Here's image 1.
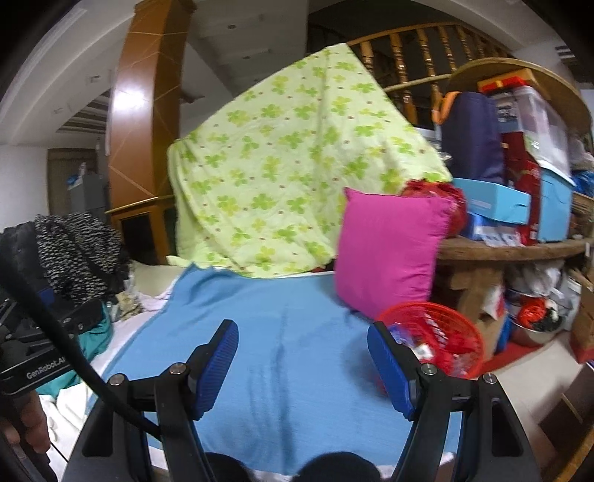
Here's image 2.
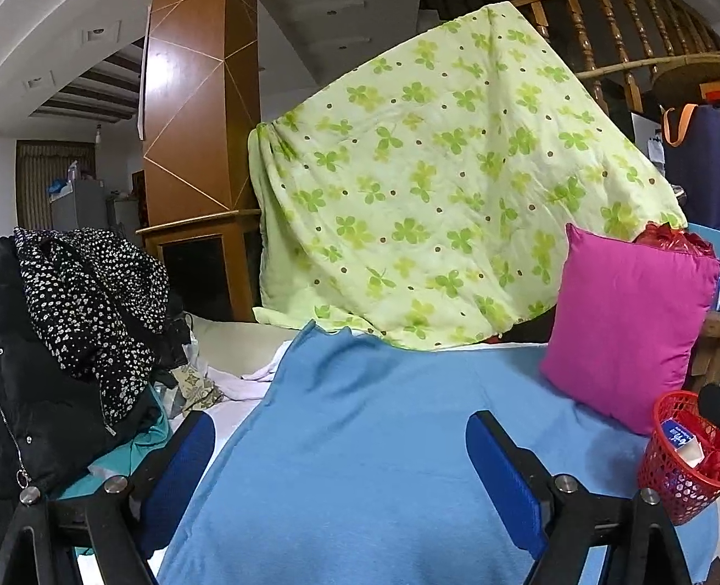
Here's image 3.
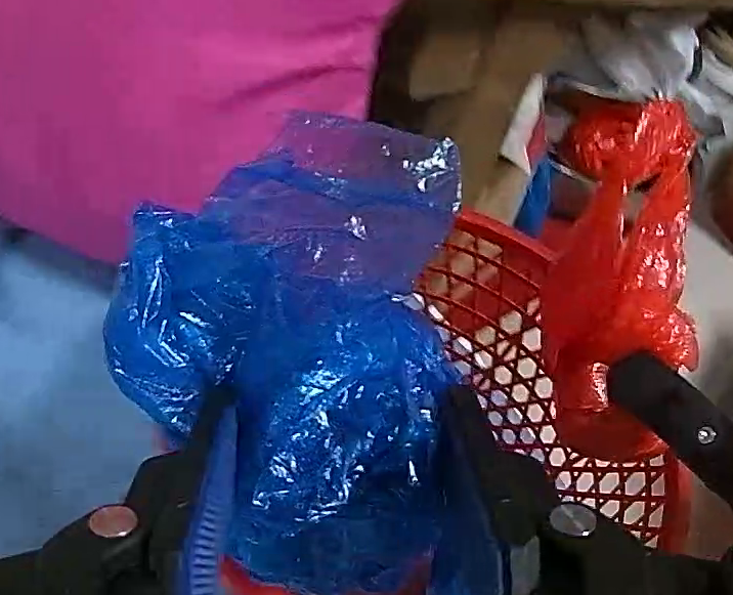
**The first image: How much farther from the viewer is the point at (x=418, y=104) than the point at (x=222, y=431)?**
846 millimetres.

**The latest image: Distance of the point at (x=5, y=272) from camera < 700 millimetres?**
Yes.

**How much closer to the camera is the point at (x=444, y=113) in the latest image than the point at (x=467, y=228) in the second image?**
604 millimetres.

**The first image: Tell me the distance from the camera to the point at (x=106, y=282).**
726 millimetres.

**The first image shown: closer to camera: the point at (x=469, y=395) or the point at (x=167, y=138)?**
The point at (x=469, y=395).

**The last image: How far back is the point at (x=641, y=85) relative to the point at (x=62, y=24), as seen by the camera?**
784 millimetres.

